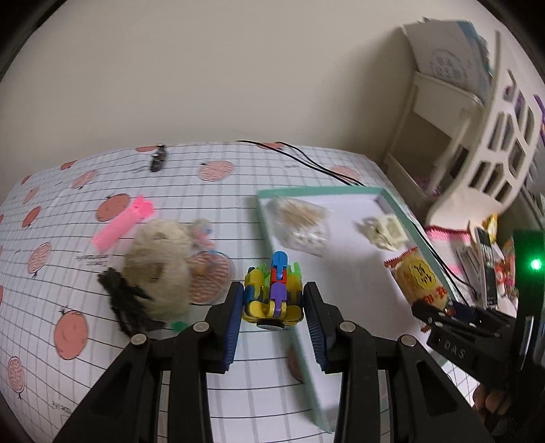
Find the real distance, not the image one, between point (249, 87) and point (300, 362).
It comes to 0.503 metres.
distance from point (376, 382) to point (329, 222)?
roughly 0.269 metres
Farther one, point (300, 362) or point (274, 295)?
Point (300, 362) is farther.
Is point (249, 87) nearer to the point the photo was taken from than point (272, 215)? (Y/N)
N
